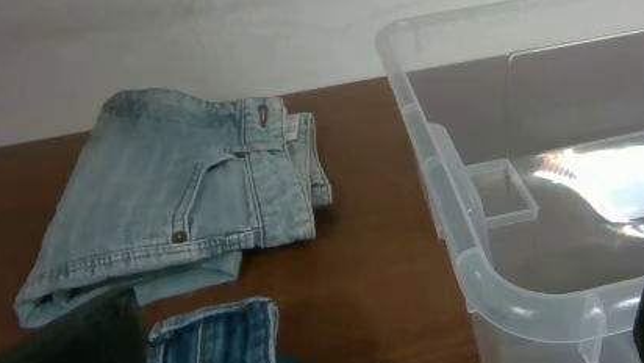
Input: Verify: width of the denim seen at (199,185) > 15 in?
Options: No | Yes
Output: No
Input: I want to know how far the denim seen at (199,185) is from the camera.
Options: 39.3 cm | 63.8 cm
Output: 39.3 cm
